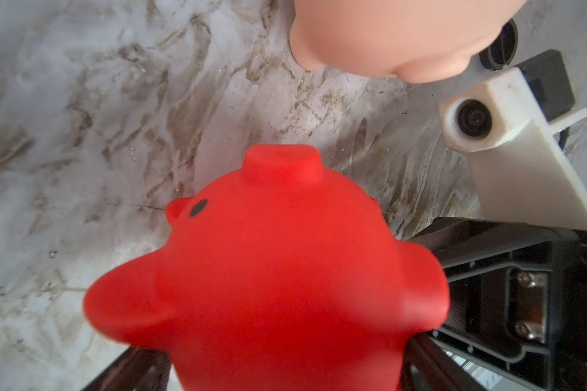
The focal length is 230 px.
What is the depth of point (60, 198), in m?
0.12
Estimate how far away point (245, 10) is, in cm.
12.6
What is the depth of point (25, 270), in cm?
11.7
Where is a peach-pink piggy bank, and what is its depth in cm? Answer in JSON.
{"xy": [408, 33], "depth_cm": 8.2}
